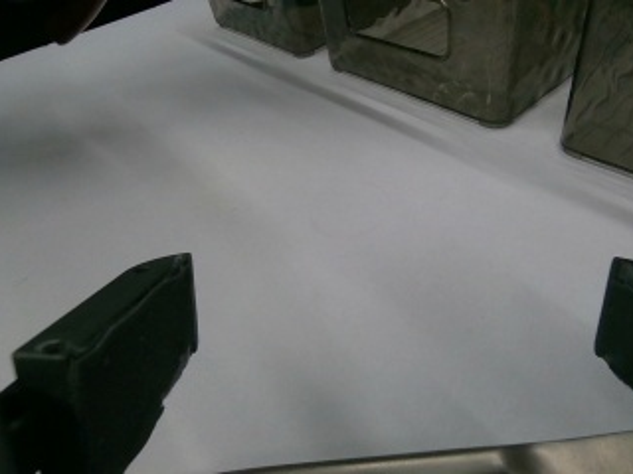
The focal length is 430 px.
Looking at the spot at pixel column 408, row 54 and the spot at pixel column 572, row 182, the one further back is the spot at pixel column 408, row 54.
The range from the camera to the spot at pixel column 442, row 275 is 16.5 cm.
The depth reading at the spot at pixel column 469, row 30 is 20.5 cm.
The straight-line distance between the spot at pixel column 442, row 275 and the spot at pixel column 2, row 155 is 32.9 cm.
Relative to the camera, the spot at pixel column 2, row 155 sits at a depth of 32.9 cm.
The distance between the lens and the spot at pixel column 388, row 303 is 16.2 cm.
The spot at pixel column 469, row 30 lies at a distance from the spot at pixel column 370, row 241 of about 11.7 cm.
